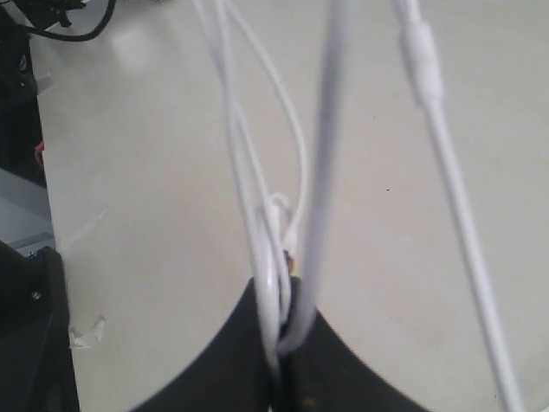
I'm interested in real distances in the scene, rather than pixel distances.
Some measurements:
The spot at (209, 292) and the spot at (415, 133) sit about 26.5 centimeters from each other.
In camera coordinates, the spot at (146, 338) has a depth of 41.0 centimeters.
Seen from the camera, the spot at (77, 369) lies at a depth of 42.0 centimeters.
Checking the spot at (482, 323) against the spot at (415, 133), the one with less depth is the spot at (482, 323).
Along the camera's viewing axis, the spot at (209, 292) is 41.6 centimeters out.
